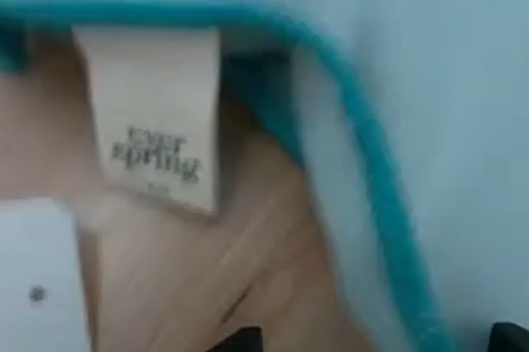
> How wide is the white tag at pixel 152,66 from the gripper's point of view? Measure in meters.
0.023 m
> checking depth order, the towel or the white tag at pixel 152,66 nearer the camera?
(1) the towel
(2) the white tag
2
